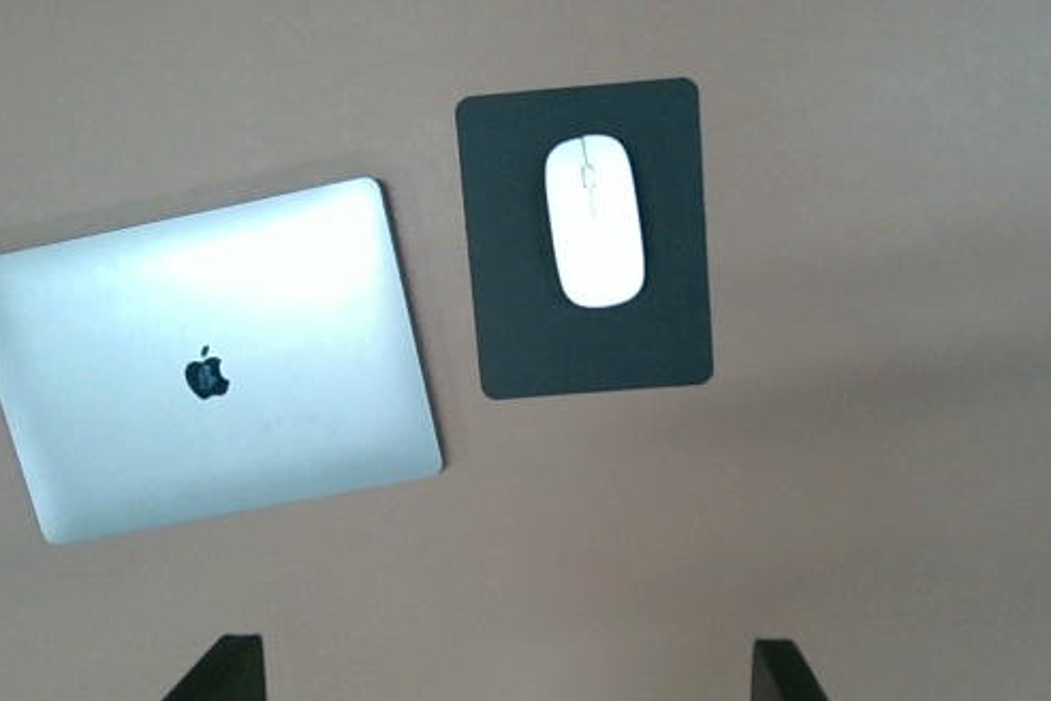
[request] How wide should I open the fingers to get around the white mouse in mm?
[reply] I'd estimate 60 millimetres.
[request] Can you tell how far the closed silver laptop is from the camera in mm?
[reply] I'd say 581 millimetres.
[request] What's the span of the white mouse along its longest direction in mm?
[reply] around 113 millimetres
